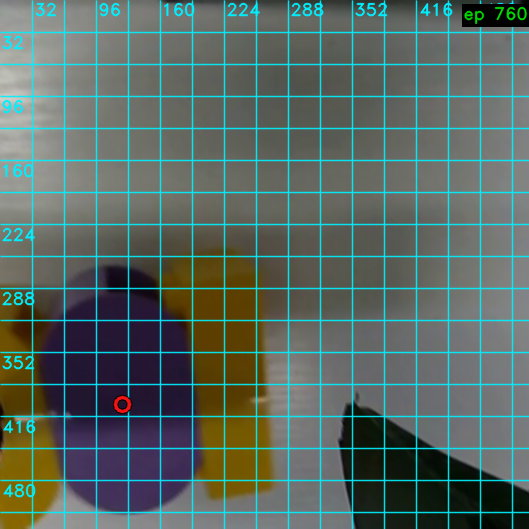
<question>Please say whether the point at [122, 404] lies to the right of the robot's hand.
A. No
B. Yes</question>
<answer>A</answer>
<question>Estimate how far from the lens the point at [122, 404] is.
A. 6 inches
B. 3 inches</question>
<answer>A</answer>
